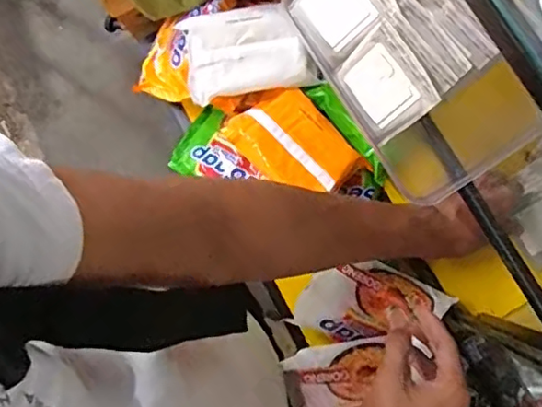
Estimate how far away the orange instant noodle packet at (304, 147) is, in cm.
62.8
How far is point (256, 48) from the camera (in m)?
0.627
